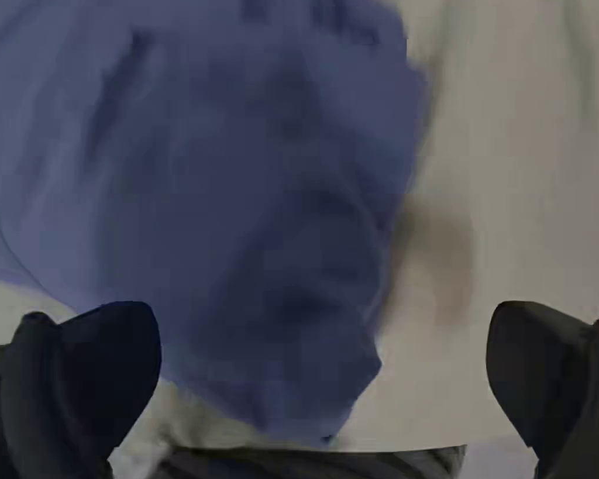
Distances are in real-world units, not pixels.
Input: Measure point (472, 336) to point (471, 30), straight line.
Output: 147 mm
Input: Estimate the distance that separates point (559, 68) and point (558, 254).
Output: 96 mm
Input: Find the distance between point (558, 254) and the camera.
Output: 119 mm
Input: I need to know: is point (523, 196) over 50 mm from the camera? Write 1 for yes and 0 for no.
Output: 1
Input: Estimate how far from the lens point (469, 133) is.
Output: 127 mm
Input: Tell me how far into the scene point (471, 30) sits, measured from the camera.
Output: 128 mm
